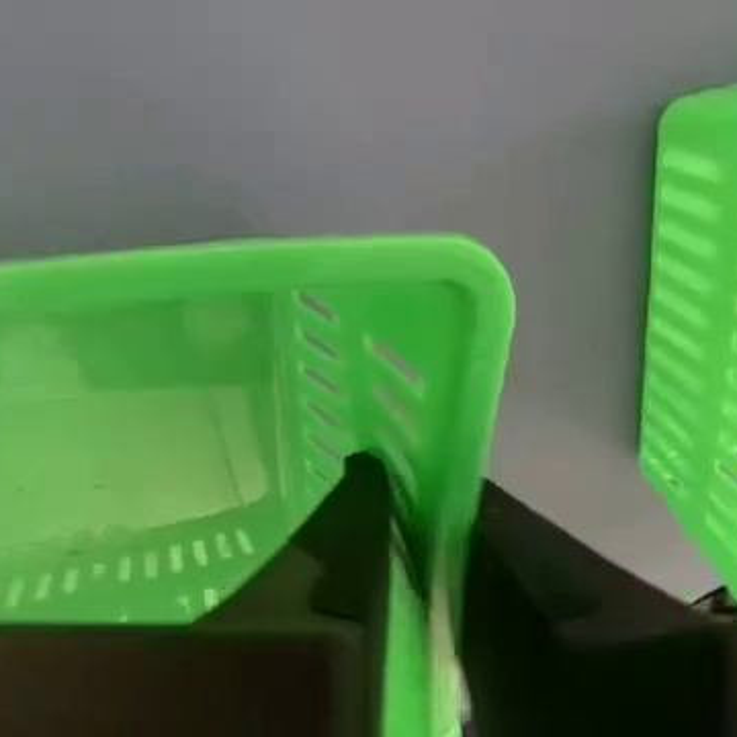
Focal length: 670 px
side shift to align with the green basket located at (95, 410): left by 56 millimetres
